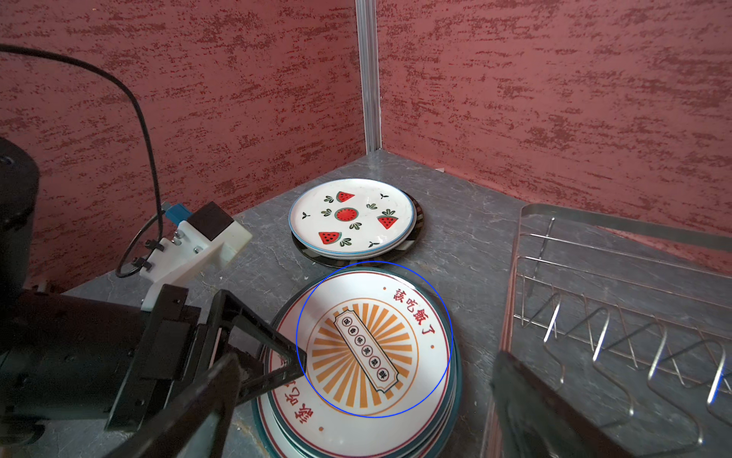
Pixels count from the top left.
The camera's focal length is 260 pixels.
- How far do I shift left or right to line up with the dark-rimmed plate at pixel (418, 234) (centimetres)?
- right: 9.1 cm
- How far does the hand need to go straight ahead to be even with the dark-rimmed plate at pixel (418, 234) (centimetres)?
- ~28.3 cm
